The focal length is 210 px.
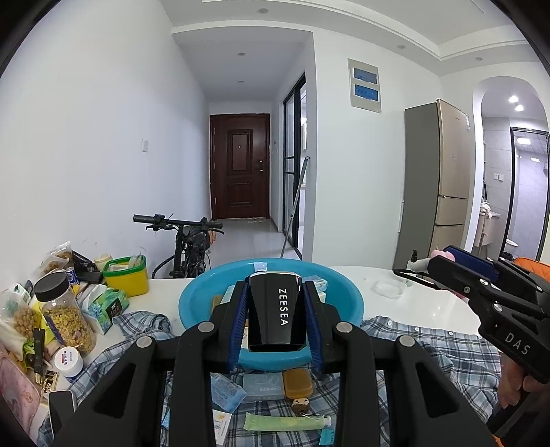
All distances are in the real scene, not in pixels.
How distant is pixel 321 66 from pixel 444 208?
1604 millimetres

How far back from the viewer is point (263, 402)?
239 mm

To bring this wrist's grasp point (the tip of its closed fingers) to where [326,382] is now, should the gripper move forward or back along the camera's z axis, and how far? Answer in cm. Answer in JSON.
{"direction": "forward", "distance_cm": 13.6}

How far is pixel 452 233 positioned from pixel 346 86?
1.620 m

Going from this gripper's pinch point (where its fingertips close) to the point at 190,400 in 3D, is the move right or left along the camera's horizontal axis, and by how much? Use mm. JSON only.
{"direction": "left", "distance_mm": 23}

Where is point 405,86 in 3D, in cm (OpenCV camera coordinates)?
(133.6, -147.8, 145.9)

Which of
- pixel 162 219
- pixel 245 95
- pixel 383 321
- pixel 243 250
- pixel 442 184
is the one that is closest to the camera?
pixel 383 321

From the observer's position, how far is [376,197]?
1773 mm

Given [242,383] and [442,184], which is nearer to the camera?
[242,383]

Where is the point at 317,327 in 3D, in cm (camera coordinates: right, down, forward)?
(1.7, 3.7, 7.5)

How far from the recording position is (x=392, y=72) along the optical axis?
1415mm

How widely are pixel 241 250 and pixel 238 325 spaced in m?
2.740

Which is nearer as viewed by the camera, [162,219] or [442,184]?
[162,219]

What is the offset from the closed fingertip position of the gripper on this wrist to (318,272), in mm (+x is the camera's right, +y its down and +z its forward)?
(102, 60, 346)

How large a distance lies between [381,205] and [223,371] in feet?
6.690

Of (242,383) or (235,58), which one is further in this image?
(235,58)

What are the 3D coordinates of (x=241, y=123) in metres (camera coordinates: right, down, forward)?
(-0.653, -2.130, 3.788)

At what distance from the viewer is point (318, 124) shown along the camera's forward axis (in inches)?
61.28

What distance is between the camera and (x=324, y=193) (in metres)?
1.727

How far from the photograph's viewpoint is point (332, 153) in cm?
163.1

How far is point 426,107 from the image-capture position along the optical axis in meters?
1.231

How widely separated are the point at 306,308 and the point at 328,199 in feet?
5.702

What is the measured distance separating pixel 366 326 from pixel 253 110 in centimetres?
430.1

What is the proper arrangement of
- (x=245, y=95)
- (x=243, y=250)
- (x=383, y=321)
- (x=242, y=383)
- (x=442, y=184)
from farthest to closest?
(x=245, y=95) > (x=243, y=250) > (x=442, y=184) > (x=383, y=321) > (x=242, y=383)

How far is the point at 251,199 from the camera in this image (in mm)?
4257

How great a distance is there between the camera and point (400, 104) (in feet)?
4.987

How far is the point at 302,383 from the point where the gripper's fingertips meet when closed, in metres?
0.234
